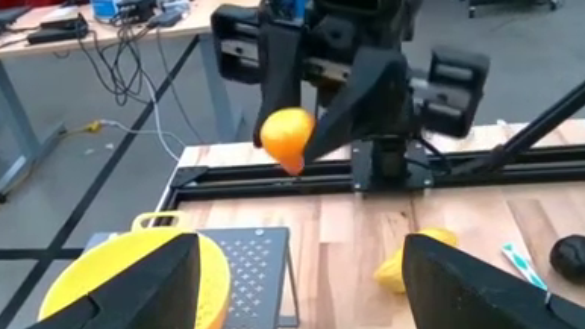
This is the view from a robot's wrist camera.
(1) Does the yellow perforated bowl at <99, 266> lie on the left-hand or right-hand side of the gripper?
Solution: Left
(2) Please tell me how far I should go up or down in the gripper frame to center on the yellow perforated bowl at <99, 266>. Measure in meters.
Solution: Down 0.170 m
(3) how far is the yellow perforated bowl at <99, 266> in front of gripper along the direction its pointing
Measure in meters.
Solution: About 0.285 m
